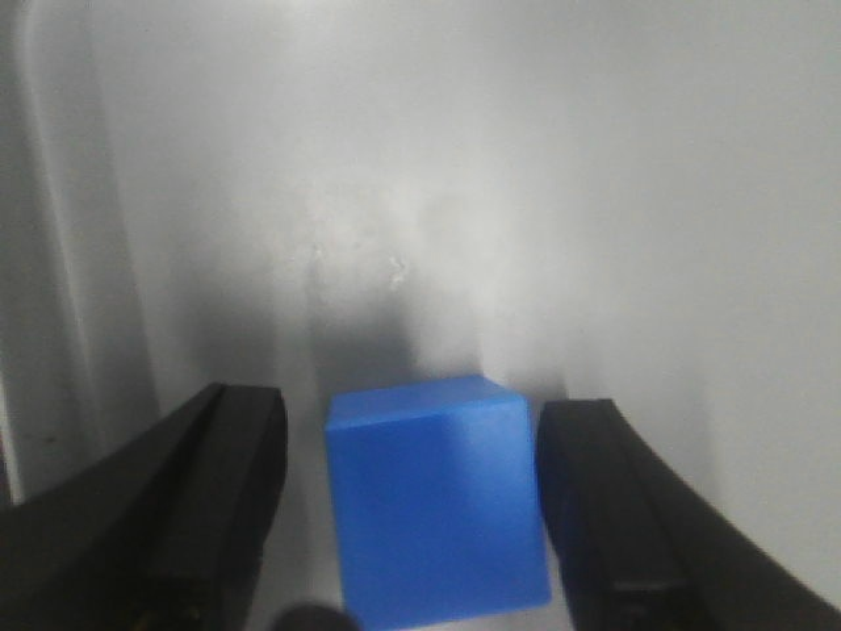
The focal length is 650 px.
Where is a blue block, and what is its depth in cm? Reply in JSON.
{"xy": [436, 506], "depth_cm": 10.9}
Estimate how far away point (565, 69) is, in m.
0.14
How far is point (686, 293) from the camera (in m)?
0.15
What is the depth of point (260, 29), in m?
0.14
